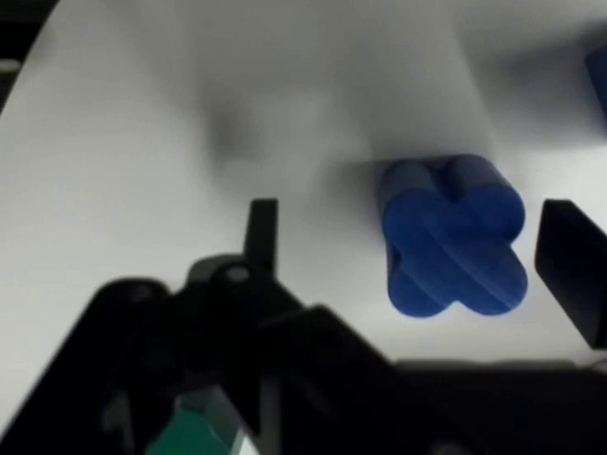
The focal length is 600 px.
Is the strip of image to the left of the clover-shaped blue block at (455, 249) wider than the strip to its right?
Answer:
Yes
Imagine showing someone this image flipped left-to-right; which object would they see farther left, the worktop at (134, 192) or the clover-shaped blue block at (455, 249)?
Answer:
The clover-shaped blue block
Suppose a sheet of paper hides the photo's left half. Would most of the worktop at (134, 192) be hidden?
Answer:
Yes
